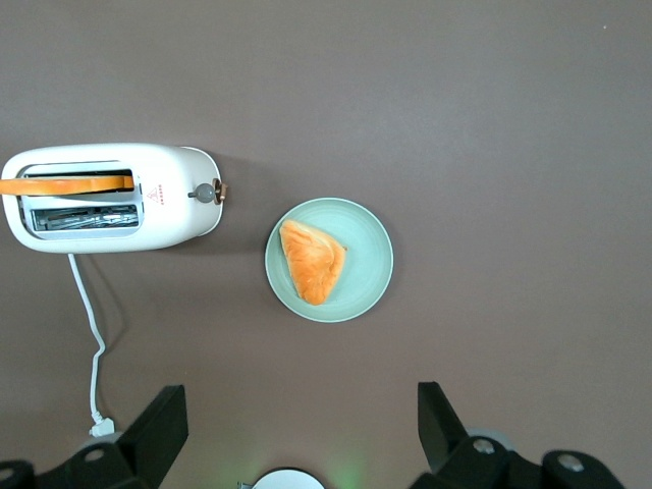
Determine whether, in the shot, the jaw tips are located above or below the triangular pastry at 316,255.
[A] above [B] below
B

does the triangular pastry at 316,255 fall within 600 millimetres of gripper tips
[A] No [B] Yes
B

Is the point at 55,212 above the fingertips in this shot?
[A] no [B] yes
B

